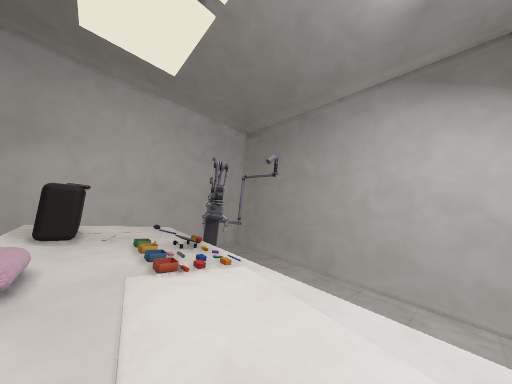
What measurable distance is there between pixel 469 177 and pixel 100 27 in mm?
4869

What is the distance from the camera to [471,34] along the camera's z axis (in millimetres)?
2100

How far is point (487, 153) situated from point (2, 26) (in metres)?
6.43

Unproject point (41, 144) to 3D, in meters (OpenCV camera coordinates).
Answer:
(-3.279, -0.726, 2.832)

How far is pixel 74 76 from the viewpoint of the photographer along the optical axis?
3.08 metres

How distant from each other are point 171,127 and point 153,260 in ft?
13.32

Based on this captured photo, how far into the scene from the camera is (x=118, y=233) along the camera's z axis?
4.381ft

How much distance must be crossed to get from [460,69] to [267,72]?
8.130 ft

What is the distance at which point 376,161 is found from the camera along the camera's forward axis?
284.3 centimetres

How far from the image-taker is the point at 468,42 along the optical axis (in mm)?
2192

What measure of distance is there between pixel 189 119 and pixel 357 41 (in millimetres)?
3502

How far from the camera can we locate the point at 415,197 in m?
2.44

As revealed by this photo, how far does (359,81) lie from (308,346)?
12.071ft

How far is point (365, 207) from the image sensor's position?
2.87 metres

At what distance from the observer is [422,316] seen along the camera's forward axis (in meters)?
2.06

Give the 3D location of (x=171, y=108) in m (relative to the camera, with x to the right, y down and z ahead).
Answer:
(-1.869, -1.847, 4.098)

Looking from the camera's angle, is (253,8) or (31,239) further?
(253,8)

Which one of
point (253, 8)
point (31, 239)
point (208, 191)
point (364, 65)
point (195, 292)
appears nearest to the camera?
point (195, 292)

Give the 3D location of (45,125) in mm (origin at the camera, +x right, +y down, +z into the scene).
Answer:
(-3251, -1027, 2861)

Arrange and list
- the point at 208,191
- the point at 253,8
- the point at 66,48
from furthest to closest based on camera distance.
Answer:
1. the point at 208,191
2. the point at 66,48
3. the point at 253,8

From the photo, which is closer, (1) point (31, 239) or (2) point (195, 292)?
(2) point (195, 292)

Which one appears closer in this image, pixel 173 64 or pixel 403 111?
pixel 403 111

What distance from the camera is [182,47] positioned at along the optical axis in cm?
257.8
